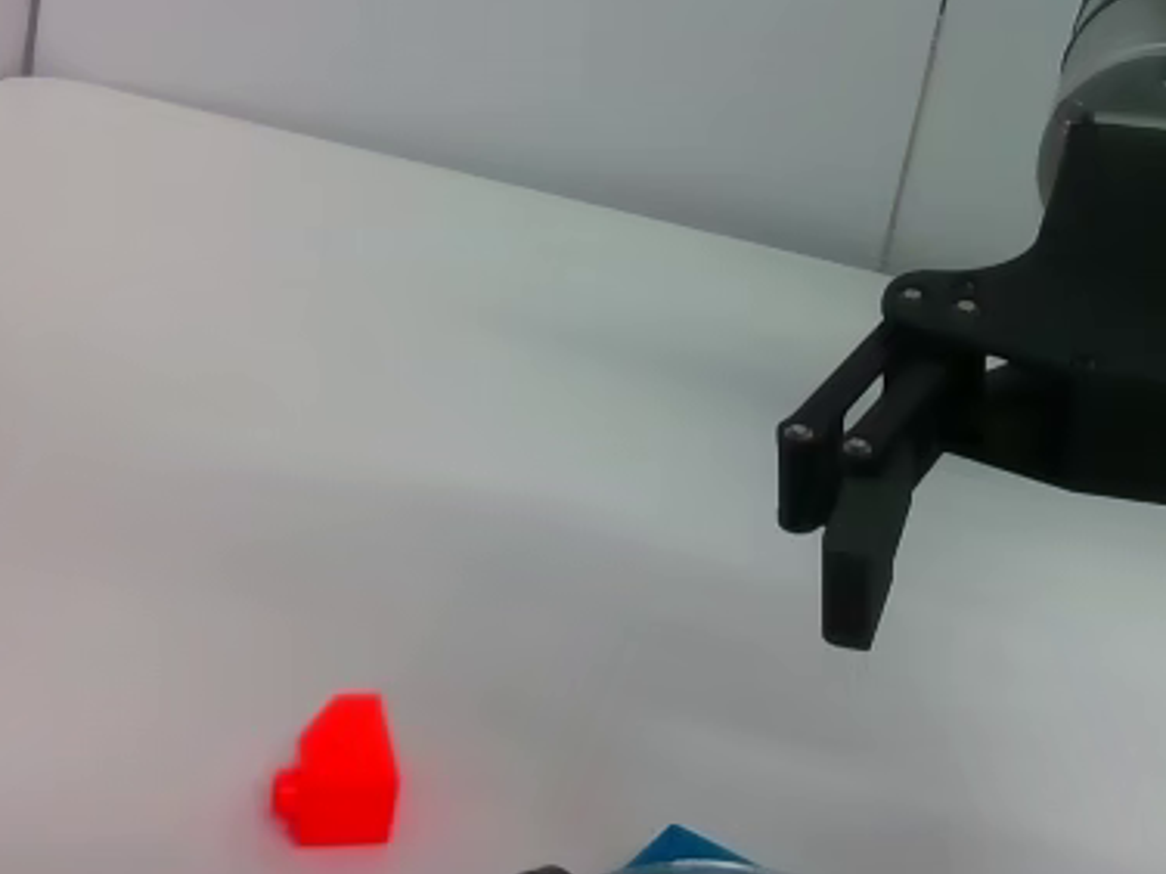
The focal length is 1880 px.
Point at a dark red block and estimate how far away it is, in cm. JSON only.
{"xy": [339, 791], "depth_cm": 38.3}
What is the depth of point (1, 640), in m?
0.430
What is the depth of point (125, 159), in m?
0.764
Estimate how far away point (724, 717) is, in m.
0.461
